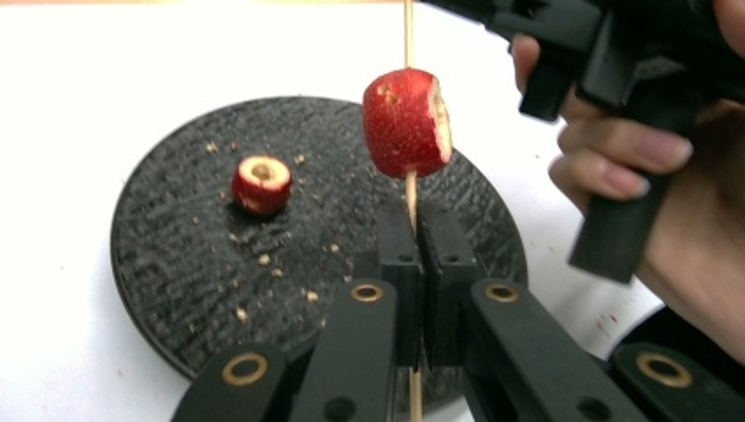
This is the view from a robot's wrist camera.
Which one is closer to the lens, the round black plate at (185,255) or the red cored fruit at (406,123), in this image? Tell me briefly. Going with the red cored fruit.
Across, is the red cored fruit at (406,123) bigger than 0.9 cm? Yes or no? yes
